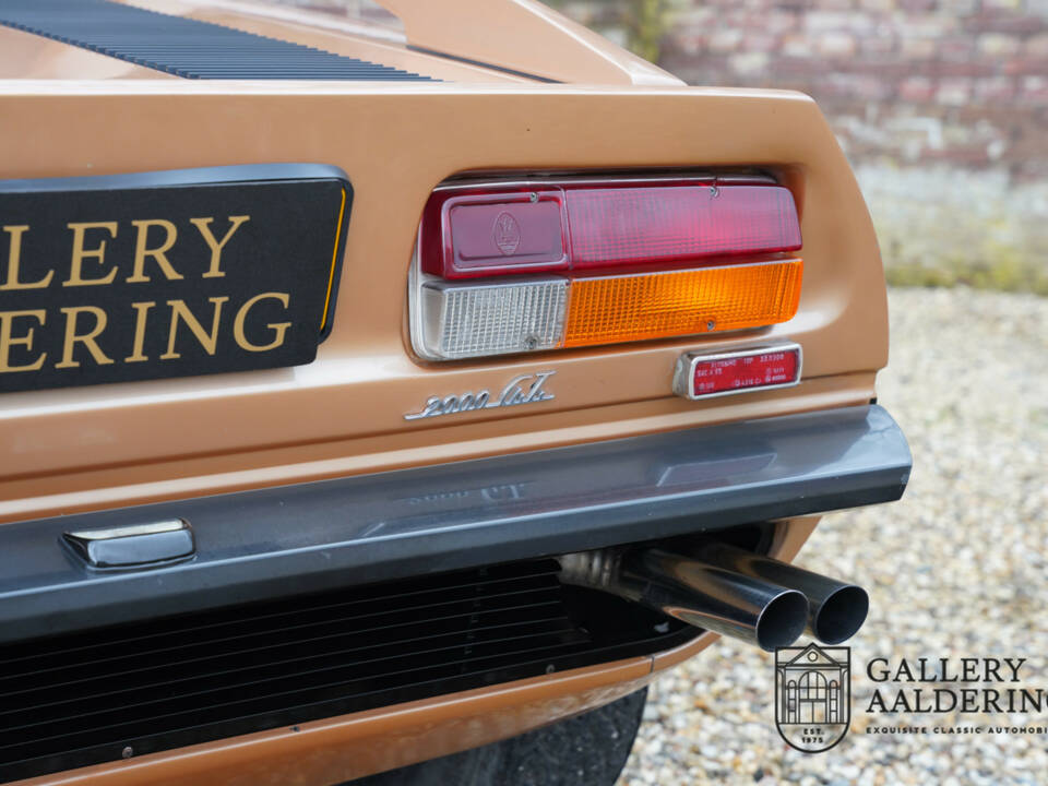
Along its longest axis, how long is the red tail light lens at pixel (600, 261)? Report lengths in m. Just the number.
=> 0.35
Guess how far the white reverse light lens at pixel (491, 318) is from the lens. Report lengths in m. Just the number.
=> 1.49
I need the width of the exhaust pipe at pixel (695, 594). Report lengths in m. Just the number.
=> 0.06
how long is the chrome script badge at pixel (486, 400)
Report lengths in m. Just the number.
=> 0.14
What is the true length of the amber indicator lens at pixel (682, 302), not its size in pixels? Report lengths in m. Just the number.
=> 0.22
